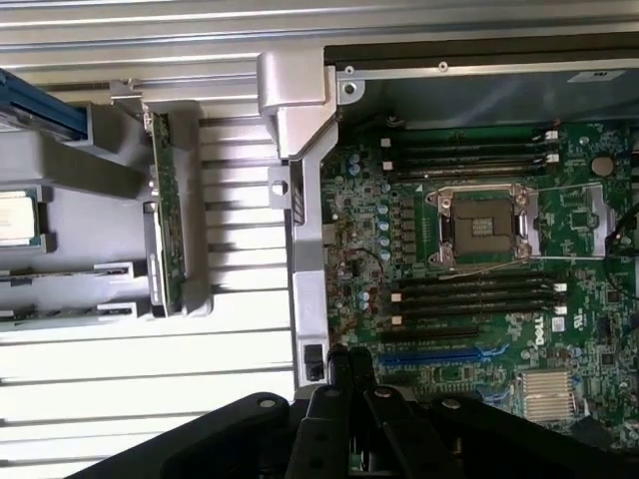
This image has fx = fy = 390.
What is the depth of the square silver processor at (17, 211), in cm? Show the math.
True span ≈ 4.9 cm
Edge pixels: (17, 191), (17, 244)
Span in pixels = 244 - 191 = 53 px
Distance from the camera = focal length × true span / span in pixels = 390 × 4.9 / 53 = 36.1 cm
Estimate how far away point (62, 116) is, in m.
0.304
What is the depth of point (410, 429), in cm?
8.7
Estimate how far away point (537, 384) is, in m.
0.357
